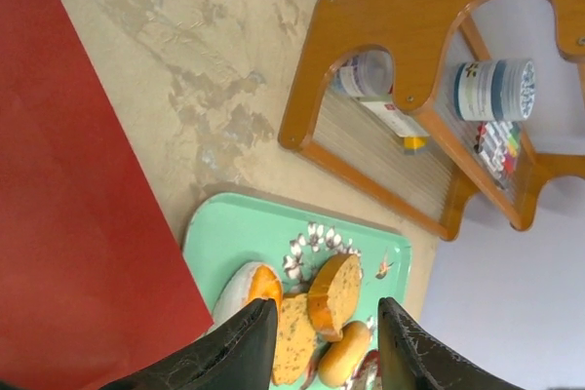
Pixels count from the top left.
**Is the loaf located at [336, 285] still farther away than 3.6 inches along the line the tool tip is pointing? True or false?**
true

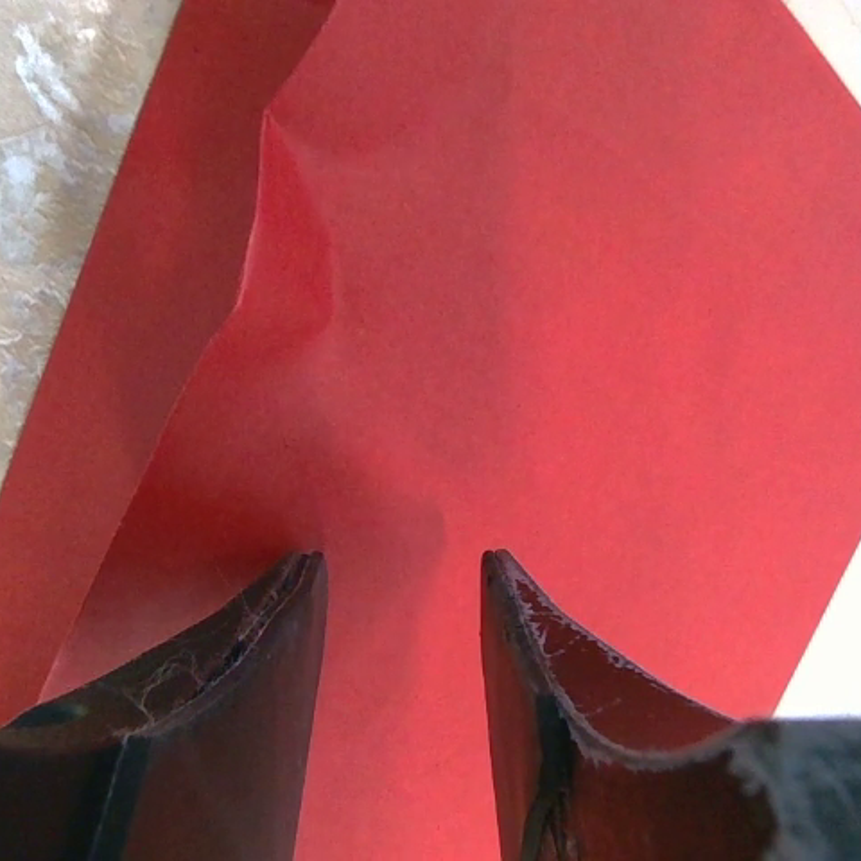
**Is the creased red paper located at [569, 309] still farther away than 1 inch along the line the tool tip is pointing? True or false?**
true

